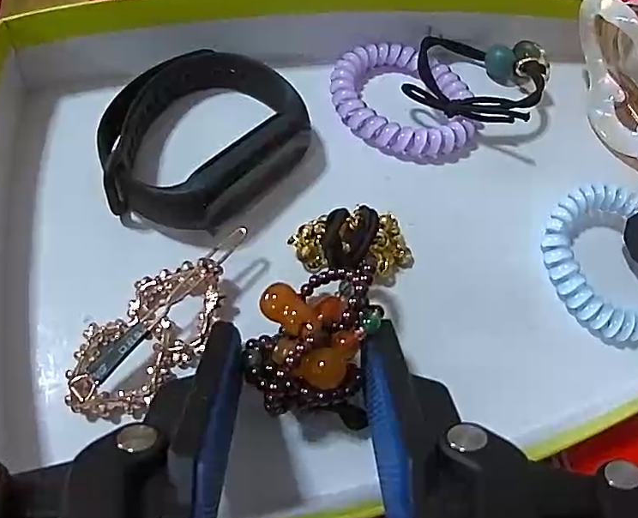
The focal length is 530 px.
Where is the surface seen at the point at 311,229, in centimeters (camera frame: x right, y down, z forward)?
(-0.2, -0.8, 14.2)

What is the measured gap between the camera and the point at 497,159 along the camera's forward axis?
175mm

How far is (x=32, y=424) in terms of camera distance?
11.3cm

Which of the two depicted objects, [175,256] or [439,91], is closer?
[175,256]

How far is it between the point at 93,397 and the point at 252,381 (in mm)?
42

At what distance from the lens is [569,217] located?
16.3 cm

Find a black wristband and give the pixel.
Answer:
[204,144]

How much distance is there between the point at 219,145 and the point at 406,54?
0.079 meters

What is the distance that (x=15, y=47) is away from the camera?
0.463 feet

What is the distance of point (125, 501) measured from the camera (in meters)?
0.064

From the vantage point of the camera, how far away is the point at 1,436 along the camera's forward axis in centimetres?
10.5

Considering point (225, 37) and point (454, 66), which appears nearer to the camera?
point (225, 37)

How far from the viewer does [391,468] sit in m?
0.080

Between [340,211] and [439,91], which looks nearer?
[340,211]

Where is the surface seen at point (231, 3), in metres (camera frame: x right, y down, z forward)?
(-0.028, -0.083, 0.156)

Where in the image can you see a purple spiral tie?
(376, 118)

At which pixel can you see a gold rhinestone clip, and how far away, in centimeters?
(144, 341), 12.7 centimeters

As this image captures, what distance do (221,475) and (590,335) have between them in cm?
12.2

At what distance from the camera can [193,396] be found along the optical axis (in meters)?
0.090

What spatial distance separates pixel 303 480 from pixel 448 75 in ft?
0.472
